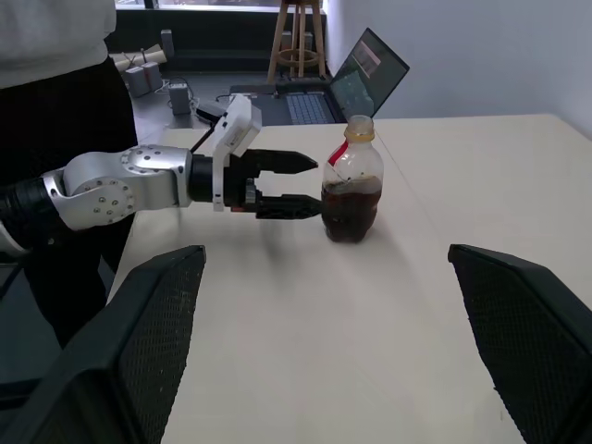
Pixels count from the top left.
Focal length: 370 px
Input: Is it the surface at x=228, y=263 or the surface at x=536, y=385 that's farther from the camera?
Output: The surface at x=228, y=263
Input: Depth reading at the surface at x=368, y=334 (millimeters)?
Output: 360mm
Input: Measure the straight-line distance from the surface at x=134, y=428 to the surface at x=368, y=334. (in millimeters)
Output: 324mm
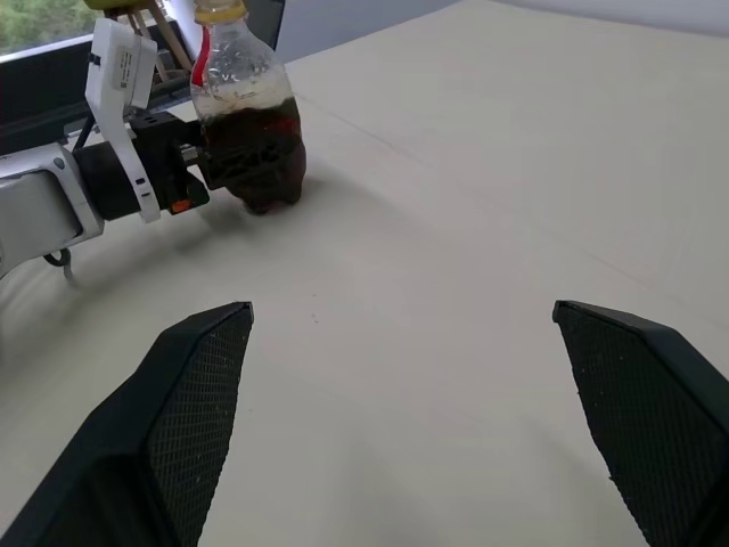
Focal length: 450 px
Input: Is it the surface at x=105, y=409 or the surface at x=247, y=78 that's farther from the camera?
Output: The surface at x=247, y=78
Input: Depth reading at the surface at x=681, y=489 (millimeters)?
Output: 64mm
Input: Measure the straight-line distance from the surface at x=92, y=419 to the surface at x=247, y=78. (in millimeters)
Output: 281mm
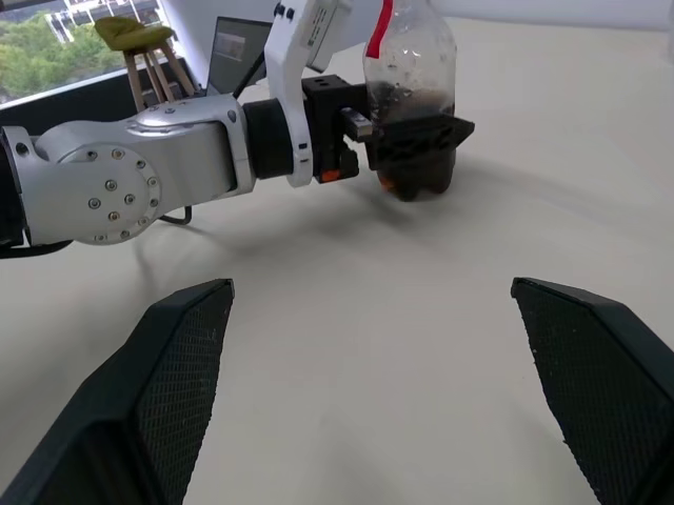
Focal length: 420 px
Input: Is it the surface at x=377, y=79 or the surface at x=116, y=205 that's farther from the camera?
Output: The surface at x=377, y=79
Input: Depth reading at the surface at x=385, y=35 (millimeters)?
Output: 255mm
Input: Measure the straight-line distance from the surface at x=473, y=241 to the surface at x=394, y=17. (in millimeters)
Output: 149mm
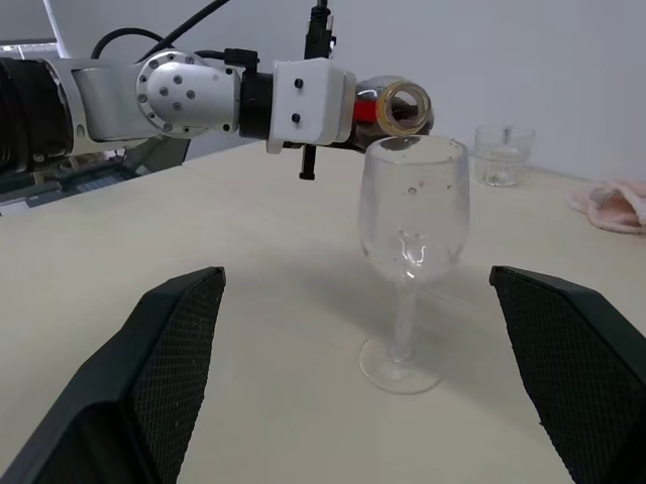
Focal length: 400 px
Input: Is it the surface at x=366, y=238 or the surface at x=404, y=332 that's farther from the camera?
Output: The surface at x=404, y=332
Input: Depth reading at the surface at x=523, y=332 (millimeters)?
Output: 89mm
Input: Measure the straight-line distance from the surface at x=366, y=238 to the surface at x=130, y=125. (in millimeters)
Output: 175mm
